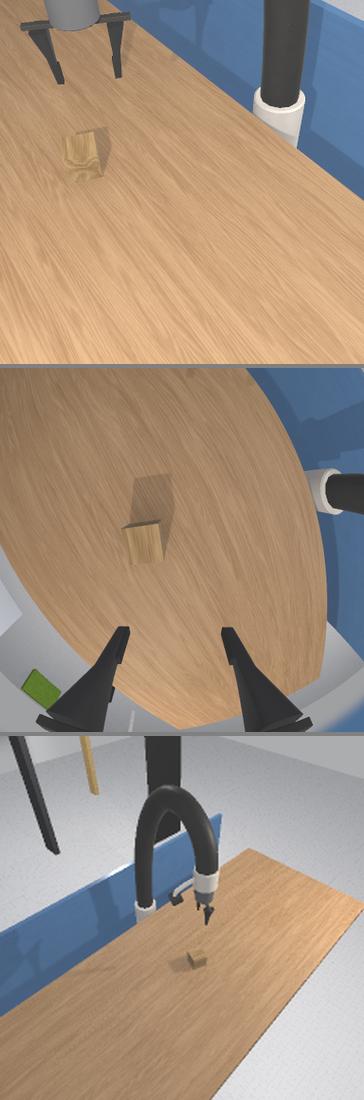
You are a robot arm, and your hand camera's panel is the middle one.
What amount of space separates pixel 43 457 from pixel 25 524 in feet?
0.451

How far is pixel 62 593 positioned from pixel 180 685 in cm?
38.1

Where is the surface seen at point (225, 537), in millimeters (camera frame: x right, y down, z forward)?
(71, -21, 293)

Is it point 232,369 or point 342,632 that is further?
point 342,632

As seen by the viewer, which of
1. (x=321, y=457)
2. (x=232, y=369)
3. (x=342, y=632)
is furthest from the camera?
(x=342, y=632)

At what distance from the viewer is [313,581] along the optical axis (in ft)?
1.060

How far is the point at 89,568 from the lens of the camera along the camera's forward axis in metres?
0.301

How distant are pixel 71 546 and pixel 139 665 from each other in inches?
12.38

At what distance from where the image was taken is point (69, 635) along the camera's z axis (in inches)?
13.64

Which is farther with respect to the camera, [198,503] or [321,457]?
[321,457]

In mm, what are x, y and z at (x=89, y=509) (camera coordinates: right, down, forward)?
(-153, -70, 272)

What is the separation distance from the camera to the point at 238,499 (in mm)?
276

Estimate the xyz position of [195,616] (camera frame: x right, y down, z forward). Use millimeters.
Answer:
(26, 127, 334)

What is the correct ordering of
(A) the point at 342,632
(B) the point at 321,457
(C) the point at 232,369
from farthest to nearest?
1. (A) the point at 342,632
2. (B) the point at 321,457
3. (C) the point at 232,369

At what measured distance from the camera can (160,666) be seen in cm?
37.5

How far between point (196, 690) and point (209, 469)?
543 millimetres

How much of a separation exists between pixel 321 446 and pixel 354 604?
54.5cm

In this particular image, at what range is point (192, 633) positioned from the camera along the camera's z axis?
0.346 m

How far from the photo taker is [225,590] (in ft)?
1.050

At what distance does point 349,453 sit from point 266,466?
11.25 inches

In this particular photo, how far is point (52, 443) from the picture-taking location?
0.764 ft

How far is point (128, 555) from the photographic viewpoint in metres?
0.243

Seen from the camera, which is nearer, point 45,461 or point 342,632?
point 45,461
